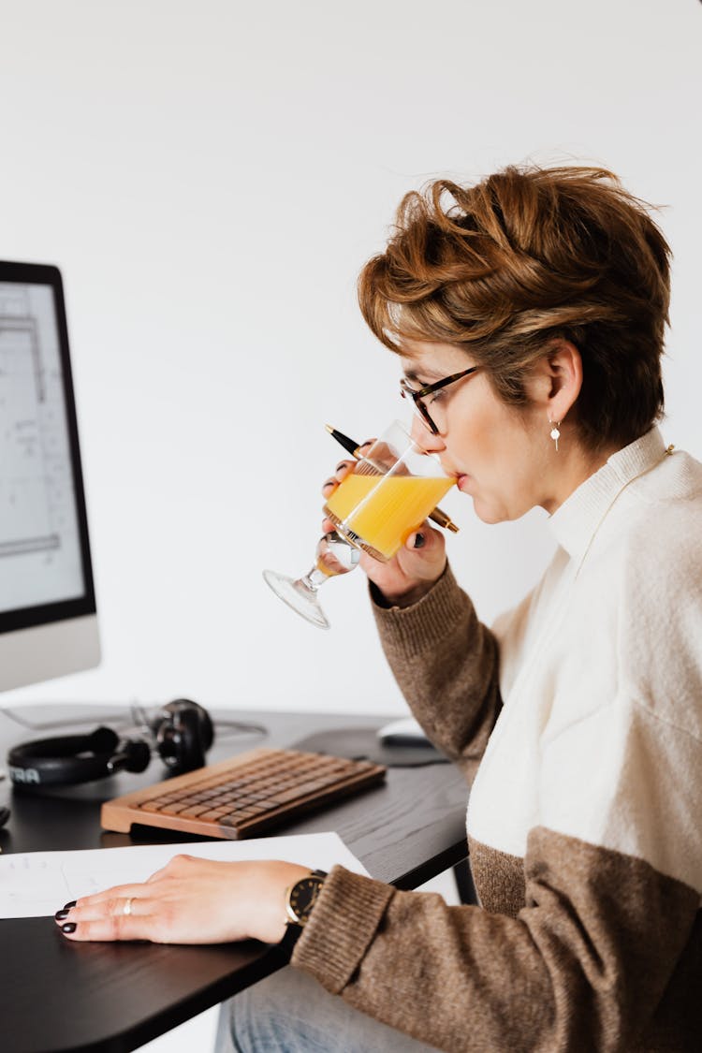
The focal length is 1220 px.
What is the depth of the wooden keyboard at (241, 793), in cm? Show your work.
Opposite edges: (117, 833), (353, 759)
Physical size ≈ 26.7 cm
Size in the image = √((353 - 117)² + (833 - 759)²) = 247 px
Distance = focal length · physical size / size in the image = 1220 · 26.7 / 247 = 131.9 cm
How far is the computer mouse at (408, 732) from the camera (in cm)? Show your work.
Opposite edges: (377, 736), (427, 737)
Physical size ≈ 6.7 cm
Size in the image = √((427 - 377)² + (737 - 736)²) = 50 px
Distance = focal length · physical size / size in the image = 1220 · 6.7 / 50 = 163.5 cm
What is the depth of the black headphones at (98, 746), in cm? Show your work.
Opposite edges: (11, 782), (214, 728)
Physical size ≈ 25.6 cm
Size in the image = √((214 - 11)² + (782 - 728)²) = 210 px
Distance = focal length · physical size / size in the image = 1220 · 25.6 / 210 = 148.7 cm
